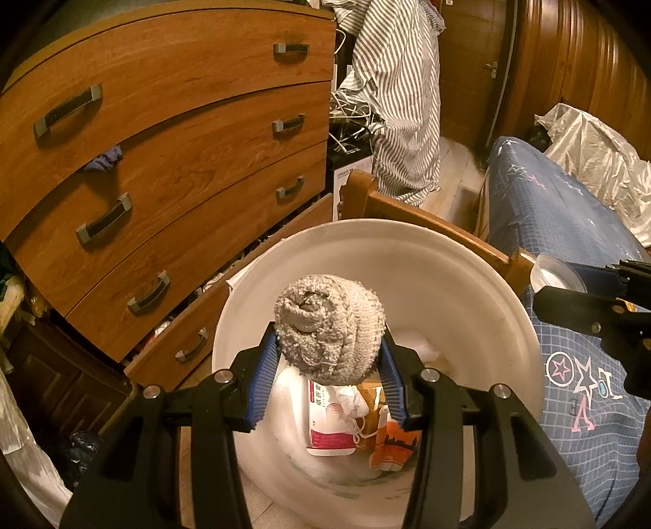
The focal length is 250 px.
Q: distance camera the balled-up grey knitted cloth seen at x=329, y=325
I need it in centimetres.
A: Its depth is about 8.7 cm.
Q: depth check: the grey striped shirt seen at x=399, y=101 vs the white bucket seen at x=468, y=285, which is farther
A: The grey striped shirt is farther.
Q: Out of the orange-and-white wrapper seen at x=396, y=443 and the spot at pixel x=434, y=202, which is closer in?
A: Going with the orange-and-white wrapper seen at x=396, y=443.
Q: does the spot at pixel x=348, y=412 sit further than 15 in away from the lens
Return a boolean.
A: False
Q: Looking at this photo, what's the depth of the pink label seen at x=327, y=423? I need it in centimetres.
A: Somewhere near 23.1 cm.
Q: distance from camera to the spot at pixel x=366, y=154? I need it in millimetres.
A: Maybe 772 mm.
